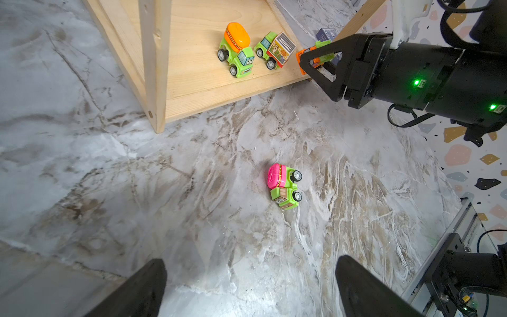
Before I do anything, I need to know how wide the toy truck near (235, 51) is. [centimetres] Roughly is fine. Leave out the unit.
5
What distance separates the toy truck near (235, 51) from the camera? [centimetres] Roughly is fine. Leave out the unit.
21
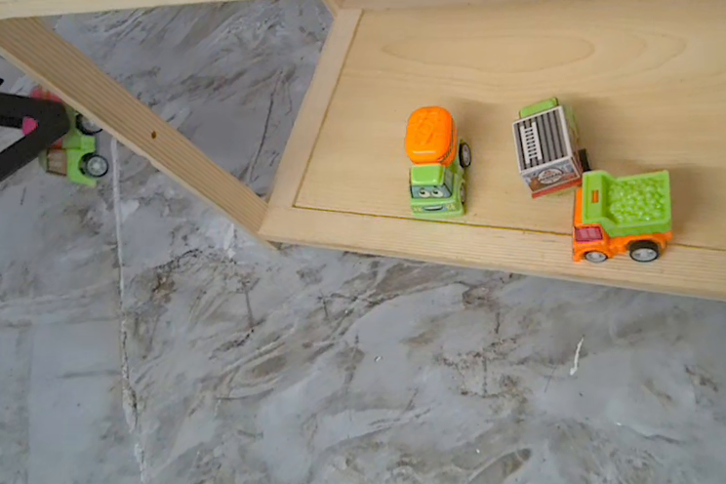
Before I do anything, I need to know how wide the dump truck near (620, 213) is. [centimetres] Roughly is fine. Leave out the unit.
4
What distance separates the dump truck near (620, 213) from the camera? [centimetres] Roughly is fine. Leave out the unit.
29
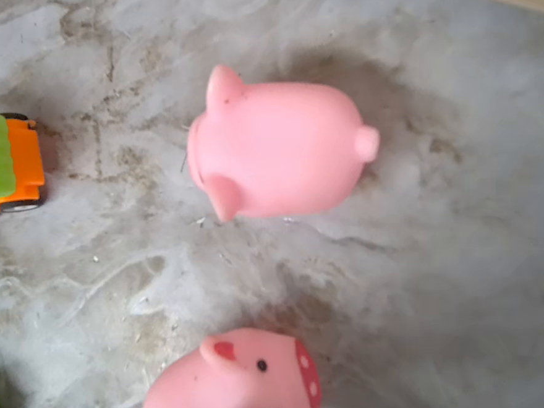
What distance separates the pink pig near (283, 143) from the camera? [centimetres] Roughly is fine. Leave out the unit.
9
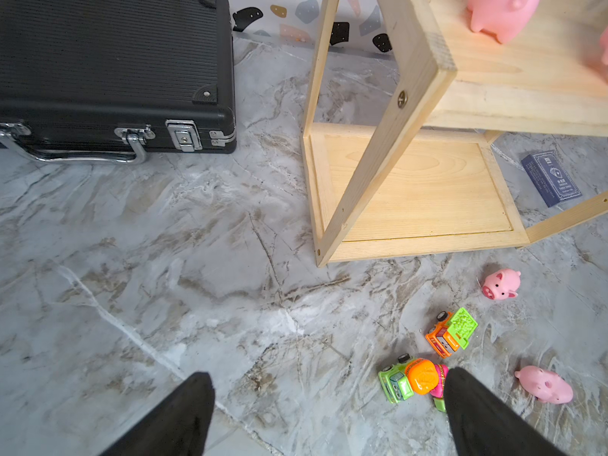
What distance separates the pig near (543, 383) from the camera? [centimetres] Roughly is fine. Leave out the unit.
28
